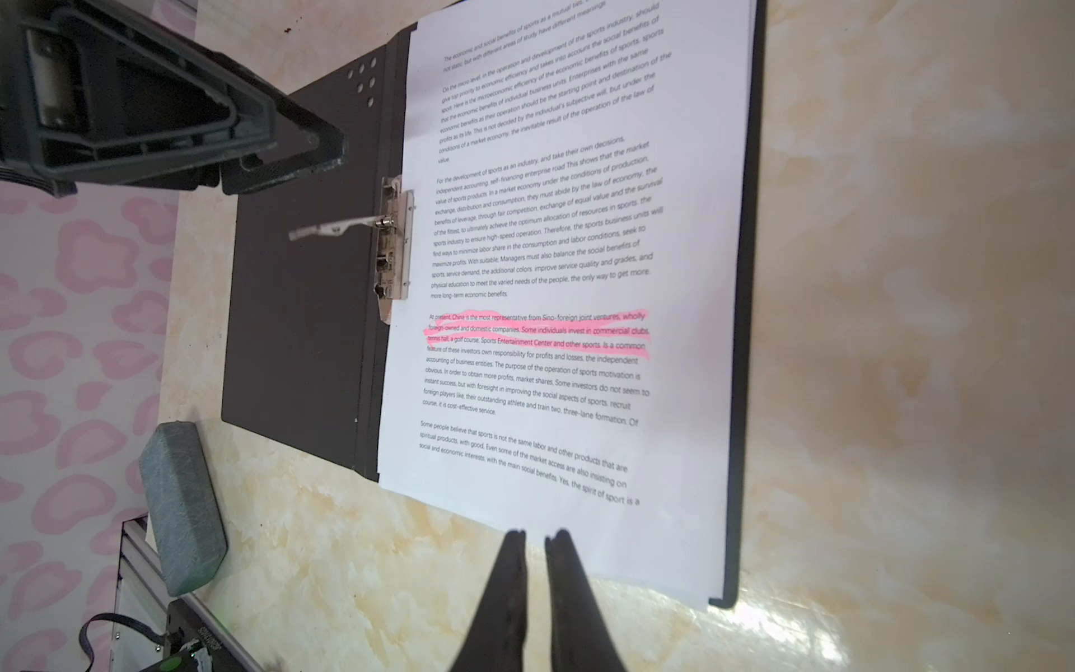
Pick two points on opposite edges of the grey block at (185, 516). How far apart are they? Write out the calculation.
Physical span ≈ 16.4 cm
Opposite edges: (165, 422), (200, 585)
Span in pixels = sqrt((200 - 165)^2 + (585 - 422)^2) = 167 px
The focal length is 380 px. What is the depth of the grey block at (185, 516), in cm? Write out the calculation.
Depth = focal length * physical span / span in pixels = 380 * 16.4 / 167 = 37.3 cm
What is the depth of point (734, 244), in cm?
15.8
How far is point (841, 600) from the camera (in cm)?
13.7
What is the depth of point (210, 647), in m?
0.37
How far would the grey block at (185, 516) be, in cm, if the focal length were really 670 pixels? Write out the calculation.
Depth = focal length * physical span / span in pixels = 670 * 16.4 / 167 = 65.8 cm
